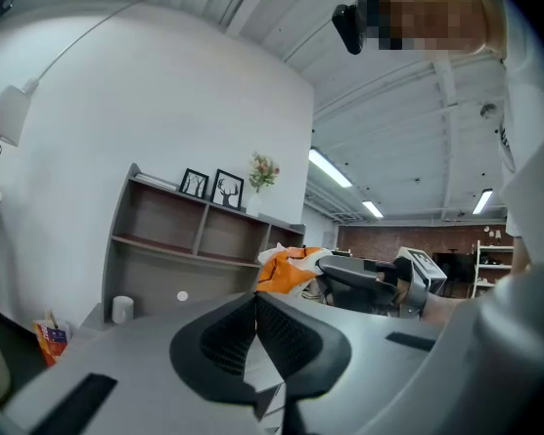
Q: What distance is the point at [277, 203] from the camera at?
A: 922 mm
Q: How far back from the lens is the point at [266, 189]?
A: 884 mm
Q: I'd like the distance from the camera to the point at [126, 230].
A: 454 mm
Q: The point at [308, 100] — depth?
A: 1275 mm
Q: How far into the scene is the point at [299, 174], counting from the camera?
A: 1068 mm
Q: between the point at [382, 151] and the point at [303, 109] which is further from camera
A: The point at [382, 151]
